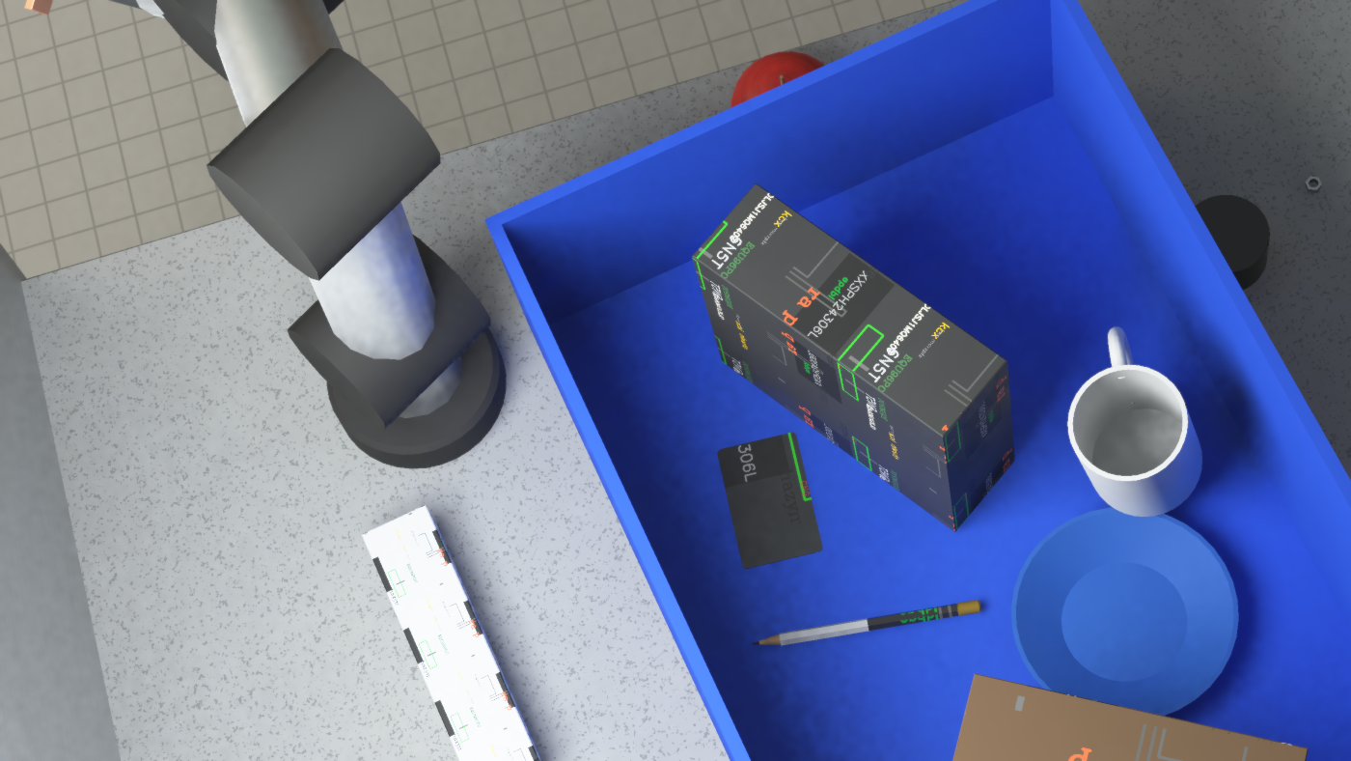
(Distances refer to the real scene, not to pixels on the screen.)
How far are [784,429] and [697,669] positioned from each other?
276mm

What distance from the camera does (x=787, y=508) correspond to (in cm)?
215.2

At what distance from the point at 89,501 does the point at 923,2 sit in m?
1.22

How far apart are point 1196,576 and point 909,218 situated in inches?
12.59

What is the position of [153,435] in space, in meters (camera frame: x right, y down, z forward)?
(-0.355, 0.037, 2.232)

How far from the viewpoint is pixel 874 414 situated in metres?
2.04

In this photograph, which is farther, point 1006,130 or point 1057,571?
point 1006,130

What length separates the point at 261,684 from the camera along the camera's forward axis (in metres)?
2.15

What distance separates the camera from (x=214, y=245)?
89.80 inches

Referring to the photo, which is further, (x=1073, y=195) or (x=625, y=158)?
(x=1073, y=195)

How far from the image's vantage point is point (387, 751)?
212.7 centimetres

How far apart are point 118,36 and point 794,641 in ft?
4.58

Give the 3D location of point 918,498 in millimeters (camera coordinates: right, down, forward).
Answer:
(158, 77, 2128)

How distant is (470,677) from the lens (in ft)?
6.89

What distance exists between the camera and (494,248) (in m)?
2.25

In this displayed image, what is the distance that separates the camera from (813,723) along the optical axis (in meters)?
2.10

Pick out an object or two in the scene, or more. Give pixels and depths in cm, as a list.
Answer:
- pencil [872, 623]: 210.8 cm
- card [769, 500]: 215.6 cm
